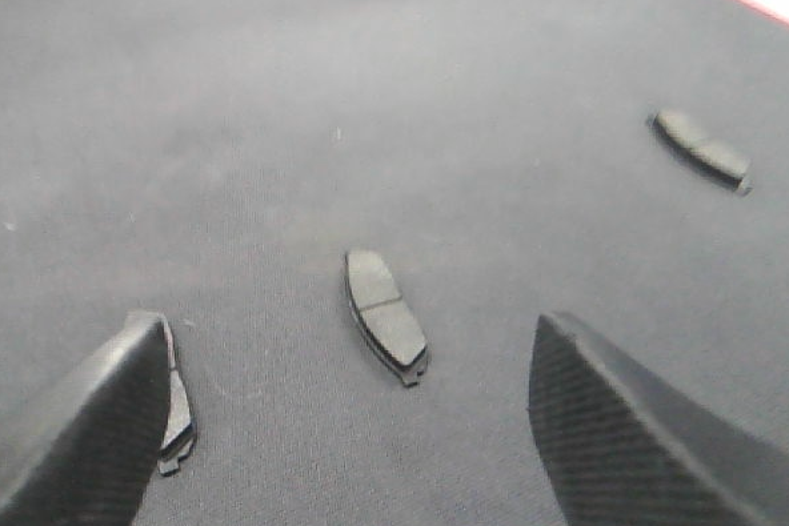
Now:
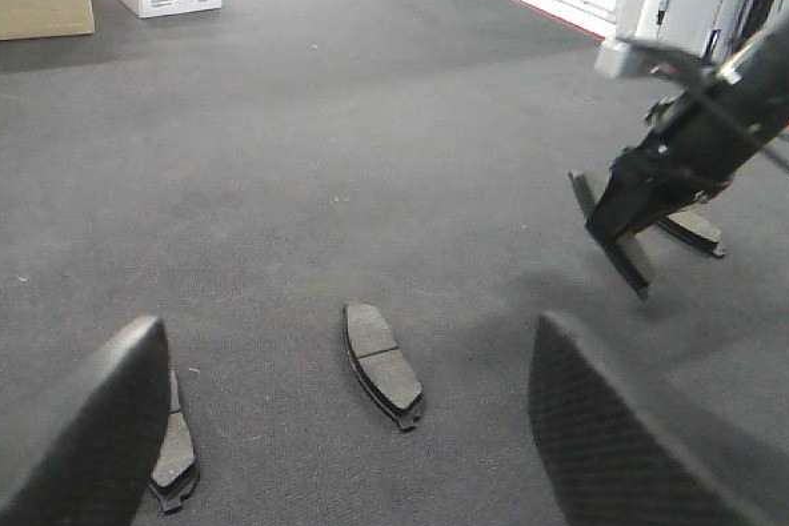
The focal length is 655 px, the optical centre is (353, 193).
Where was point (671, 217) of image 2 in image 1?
[695, 149]
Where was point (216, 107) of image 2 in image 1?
[210, 30]
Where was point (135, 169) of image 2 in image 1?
[125, 102]
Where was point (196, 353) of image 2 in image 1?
[192, 305]
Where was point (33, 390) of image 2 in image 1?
[25, 347]
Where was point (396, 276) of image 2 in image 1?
[401, 218]
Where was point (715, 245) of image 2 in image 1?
[740, 180]
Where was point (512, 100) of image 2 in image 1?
[528, 17]
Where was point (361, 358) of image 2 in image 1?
[364, 311]
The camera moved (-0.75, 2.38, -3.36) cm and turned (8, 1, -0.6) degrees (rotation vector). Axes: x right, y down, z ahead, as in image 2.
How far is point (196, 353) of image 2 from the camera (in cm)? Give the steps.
In image 1: (192, 305)
Lens distortion: small
With the camera's turn undone = (192, 305) rotated by (-8, -1, 0.6) degrees = (172, 401)
Parallax in y = 401 − 353 = 48 px
Pixels from centre = 401 − 193 = 208 px
Depth = (focal length × move down − pixels from centre × move ahead) ÷ parallax = (655 × 2.38 − 208 × (-3.36)) ÷ 48 = (1558.9 − (-698.88)) ÷ 48 = 2257.78 ÷ 48 = 47.0 cm
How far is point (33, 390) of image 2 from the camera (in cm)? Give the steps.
In image 1: (25, 347)
Lens distortion: small
With the camera's turn undone = (25, 347) rotated by (-8, -1, 0.6) degrees = (-7, 446)
Parallax in y = 446 − 390 = 56 px
Pixels from centre = 446 − 193 = 253 px
Depth = (focal length × move down − pixels from centre × move ahead) ÷ parallax = (655 × 2.38 − 253 × (-3.36)) ÷ 56 = (1558.9 − (-850.08)) ÷ 56 = 2408.98 ÷ 56 = 43.0 cm
